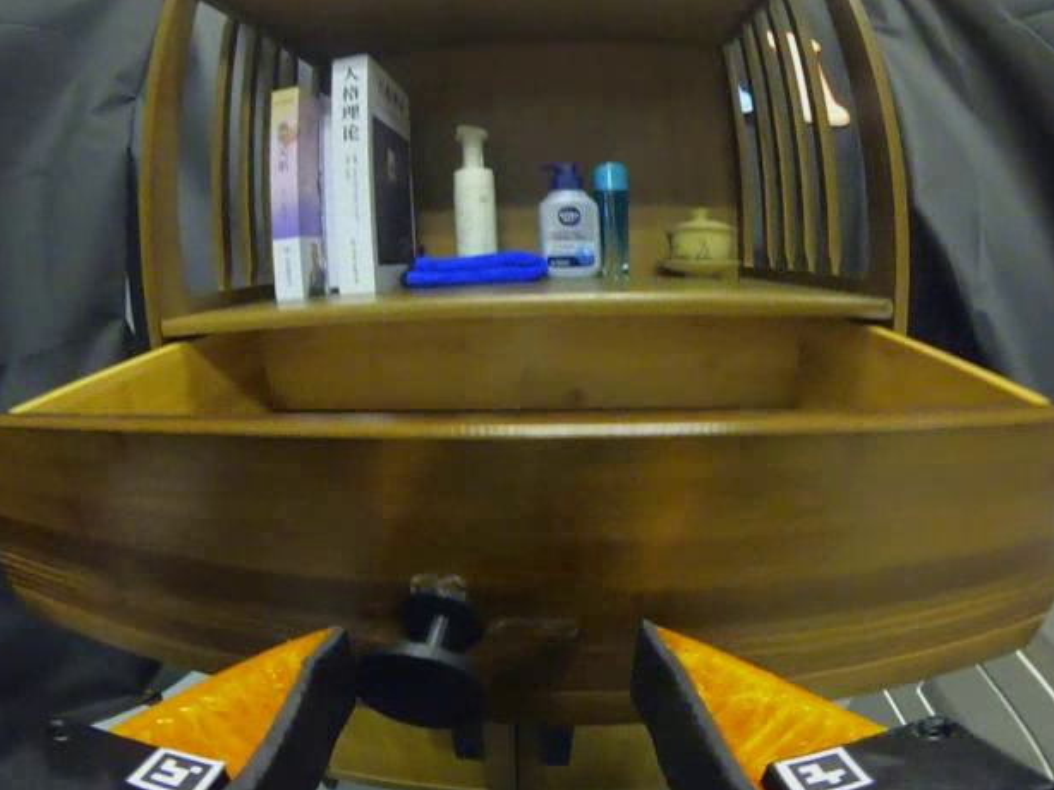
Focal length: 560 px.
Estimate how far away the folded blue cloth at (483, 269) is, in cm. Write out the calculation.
Actual size: about 13.9 cm
Edge pixels: (402, 275), (547, 266)
Size in pixels = sqrt((547 - 402)^2 + (275 - 266)^2) = 145 px
Depth = focal length * actual size / size in pixels = 560 * 13.9 / 145 = 53.7 cm
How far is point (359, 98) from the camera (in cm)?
42.8
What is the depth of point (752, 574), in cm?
14.2
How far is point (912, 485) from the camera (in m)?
0.128
